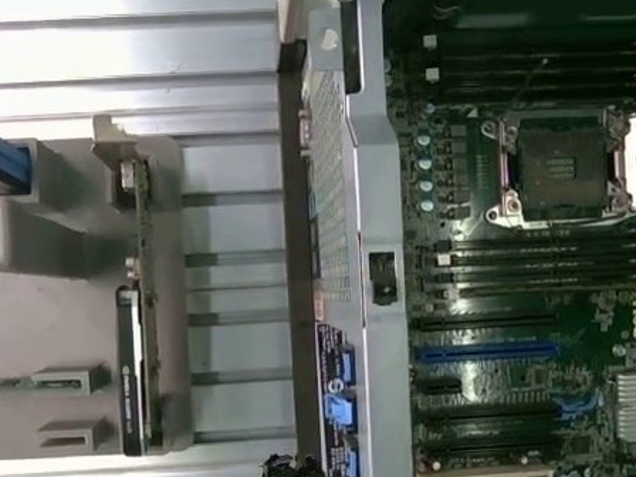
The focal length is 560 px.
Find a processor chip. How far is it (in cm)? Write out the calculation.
Position in the image: (561, 162)
Edge pixels: (520, 170), (607, 168)
Apparent span = sqrt((607 - 520)**2 + (170 - 168)**2) = 87 px
Physical span ~ 5.7 cm
Distance = focal length * physical span / apparent span = 560 * 5.7 / 87 = 36.7 cm
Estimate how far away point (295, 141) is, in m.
0.355
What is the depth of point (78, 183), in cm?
36.7
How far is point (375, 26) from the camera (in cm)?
22.2
